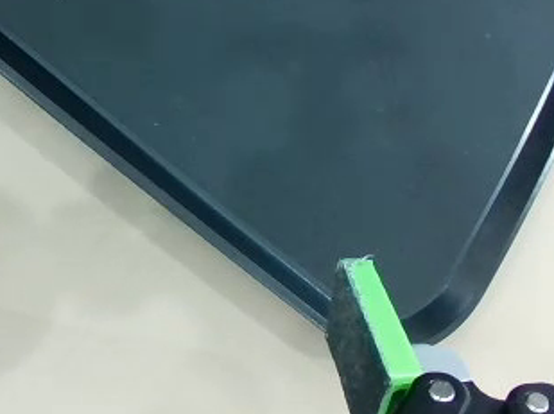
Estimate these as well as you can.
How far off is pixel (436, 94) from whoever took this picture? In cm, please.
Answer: 31.2
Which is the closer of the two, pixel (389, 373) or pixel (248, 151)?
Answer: pixel (389, 373)
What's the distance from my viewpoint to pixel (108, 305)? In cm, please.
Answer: 25.7
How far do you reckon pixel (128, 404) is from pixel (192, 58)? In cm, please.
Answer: 14.8
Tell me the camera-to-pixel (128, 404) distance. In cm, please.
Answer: 26.1
